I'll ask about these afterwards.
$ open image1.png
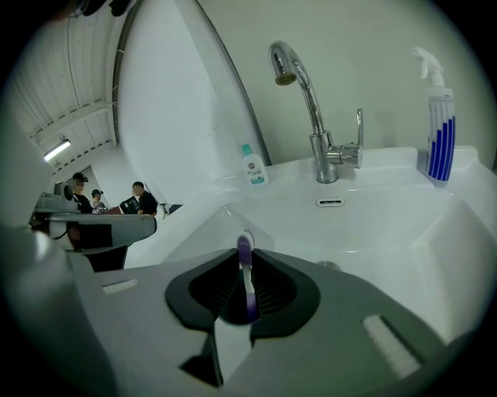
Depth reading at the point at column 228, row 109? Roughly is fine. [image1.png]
371 mm from the camera.
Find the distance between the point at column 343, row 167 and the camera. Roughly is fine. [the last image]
It's roughly 236 mm from the lens.
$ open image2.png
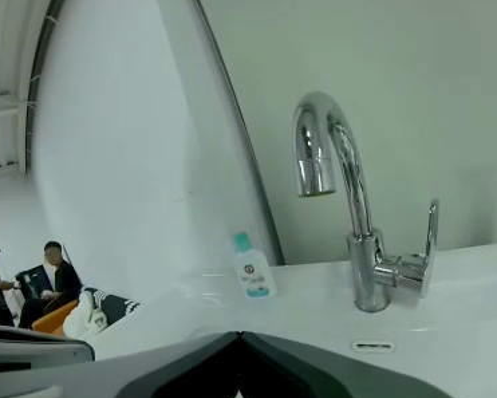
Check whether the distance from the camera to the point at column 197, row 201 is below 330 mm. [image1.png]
no
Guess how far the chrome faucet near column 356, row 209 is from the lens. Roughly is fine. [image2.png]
Approximately 222 mm.
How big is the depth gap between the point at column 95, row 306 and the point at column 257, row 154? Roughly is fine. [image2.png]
Something like 610 mm.
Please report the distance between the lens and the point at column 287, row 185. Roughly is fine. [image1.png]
I'd estimate 298 mm.
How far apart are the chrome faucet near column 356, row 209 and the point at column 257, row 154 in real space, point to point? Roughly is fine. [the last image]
The distance is about 353 mm.
